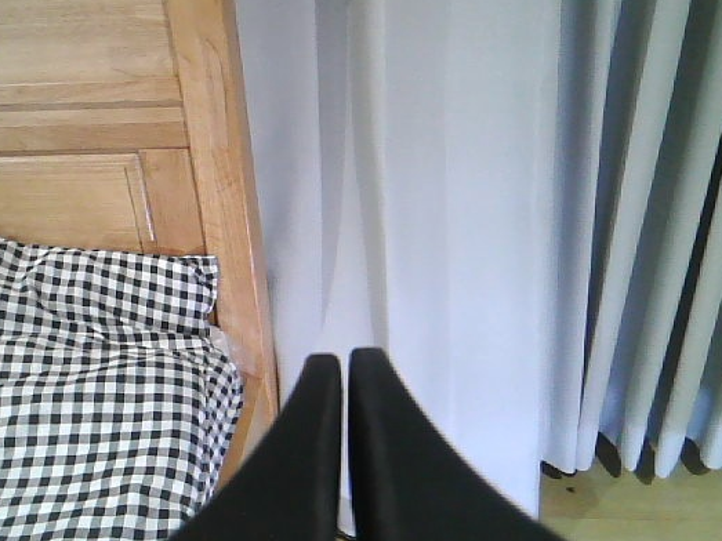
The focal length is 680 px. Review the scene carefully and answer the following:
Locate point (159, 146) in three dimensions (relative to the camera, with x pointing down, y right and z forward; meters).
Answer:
(-0.150, -0.244, 0.819)

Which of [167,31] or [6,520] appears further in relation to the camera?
[167,31]

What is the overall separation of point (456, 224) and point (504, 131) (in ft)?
0.470

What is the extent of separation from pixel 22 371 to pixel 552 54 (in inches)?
28.18

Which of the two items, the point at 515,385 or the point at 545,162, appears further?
the point at 515,385

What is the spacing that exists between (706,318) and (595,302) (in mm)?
167

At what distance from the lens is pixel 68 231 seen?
34.73 inches

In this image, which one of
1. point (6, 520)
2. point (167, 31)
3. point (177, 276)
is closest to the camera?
point (6, 520)

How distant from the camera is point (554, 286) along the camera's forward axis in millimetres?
1087

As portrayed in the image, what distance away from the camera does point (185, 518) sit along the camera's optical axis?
2.171 ft

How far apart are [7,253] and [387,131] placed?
1.649 ft

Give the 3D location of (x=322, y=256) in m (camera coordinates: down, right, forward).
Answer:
(-0.021, -0.056, 0.997)

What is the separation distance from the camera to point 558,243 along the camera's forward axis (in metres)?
1.059

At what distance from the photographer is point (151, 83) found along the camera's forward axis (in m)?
0.782

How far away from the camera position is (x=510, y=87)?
86.8 centimetres

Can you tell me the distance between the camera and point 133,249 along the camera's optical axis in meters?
0.892

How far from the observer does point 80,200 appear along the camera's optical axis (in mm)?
861

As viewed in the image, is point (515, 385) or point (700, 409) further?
point (700, 409)

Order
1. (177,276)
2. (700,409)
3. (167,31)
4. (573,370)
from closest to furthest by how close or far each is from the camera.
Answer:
1. (167,31)
2. (177,276)
3. (573,370)
4. (700,409)

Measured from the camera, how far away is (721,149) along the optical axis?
99.8 cm

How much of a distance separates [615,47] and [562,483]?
80.3cm

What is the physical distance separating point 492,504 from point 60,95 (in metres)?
0.840

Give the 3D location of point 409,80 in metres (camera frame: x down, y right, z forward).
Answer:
(-0.237, 0.061, 0.845)
